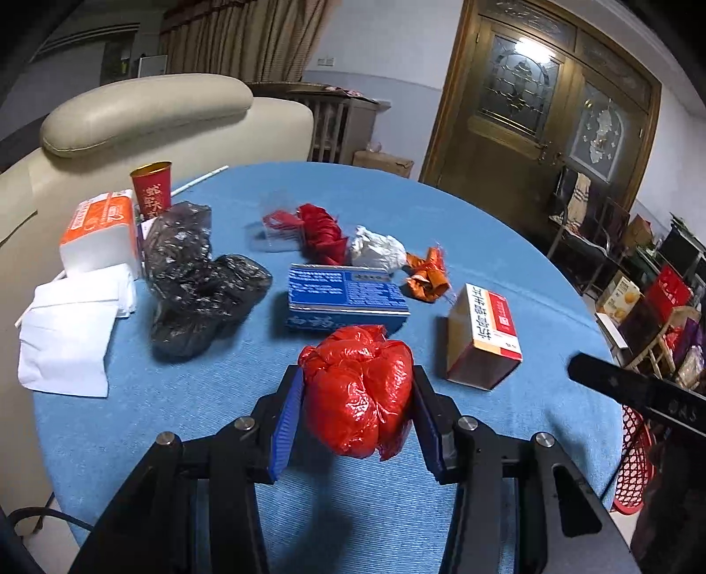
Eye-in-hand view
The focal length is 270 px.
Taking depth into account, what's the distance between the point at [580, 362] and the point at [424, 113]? 2.619 m
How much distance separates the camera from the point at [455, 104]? 1.827 m
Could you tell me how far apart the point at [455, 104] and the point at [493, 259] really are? 2.333 m
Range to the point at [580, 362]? 0.128 m
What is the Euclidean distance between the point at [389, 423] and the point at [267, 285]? 0.177 m
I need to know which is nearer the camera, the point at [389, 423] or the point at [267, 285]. the point at [389, 423]
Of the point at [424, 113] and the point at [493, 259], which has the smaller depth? the point at [493, 259]
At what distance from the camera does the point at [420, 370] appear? 0.111 m
